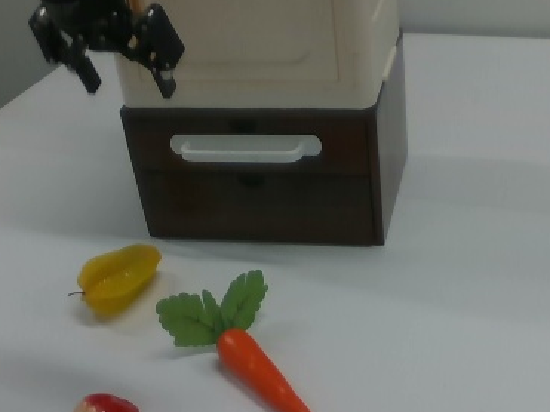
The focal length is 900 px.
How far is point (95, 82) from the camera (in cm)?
96.3
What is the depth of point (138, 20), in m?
0.853
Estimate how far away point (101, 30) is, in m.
0.867
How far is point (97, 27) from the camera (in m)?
0.871
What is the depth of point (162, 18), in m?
0.859
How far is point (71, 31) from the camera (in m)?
0.889
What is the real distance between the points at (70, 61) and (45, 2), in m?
0.101
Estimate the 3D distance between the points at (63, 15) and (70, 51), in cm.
7.5
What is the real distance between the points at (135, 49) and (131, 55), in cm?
0.7
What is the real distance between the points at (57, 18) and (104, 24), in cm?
4.6
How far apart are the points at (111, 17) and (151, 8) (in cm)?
3.9
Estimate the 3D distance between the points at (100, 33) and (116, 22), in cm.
2.0
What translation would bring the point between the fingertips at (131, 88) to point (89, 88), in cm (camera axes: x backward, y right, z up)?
-0.5, -4.5, 0.1
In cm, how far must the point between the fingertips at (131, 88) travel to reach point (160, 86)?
5.1
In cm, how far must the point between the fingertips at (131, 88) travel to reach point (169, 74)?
6.2
